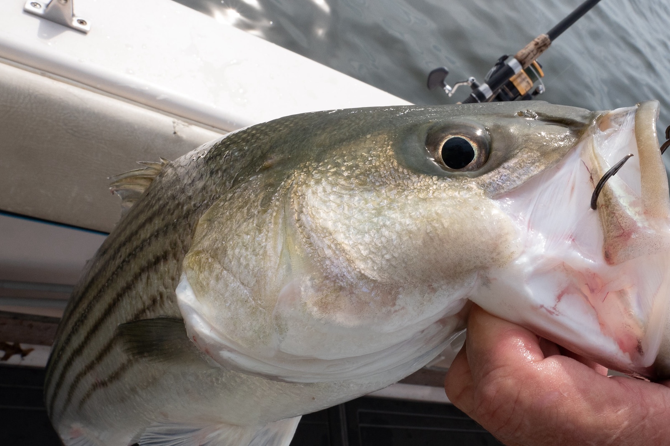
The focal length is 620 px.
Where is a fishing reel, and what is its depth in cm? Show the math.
Location: (506, 89)
Edges: (426, 85), (541, 80)
Apparent span = sqrt((541 - 426)**2 + (85 - 80)**2) = 115 px
Real span ~ 10.5 cm
Distance = focal length * real span / apparent span = 620 * 10.5 / 115 = 56.6 cm
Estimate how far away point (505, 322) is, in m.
0.178
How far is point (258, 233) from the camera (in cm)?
18.6
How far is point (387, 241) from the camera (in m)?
0.174
